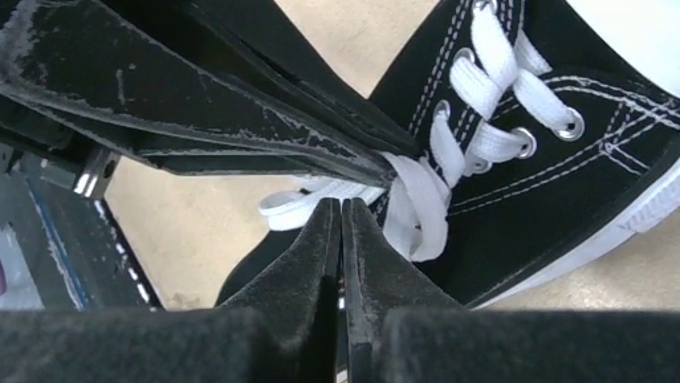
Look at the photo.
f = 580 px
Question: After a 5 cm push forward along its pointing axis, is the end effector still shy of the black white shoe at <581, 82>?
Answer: no

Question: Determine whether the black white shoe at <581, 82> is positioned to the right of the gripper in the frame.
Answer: yes

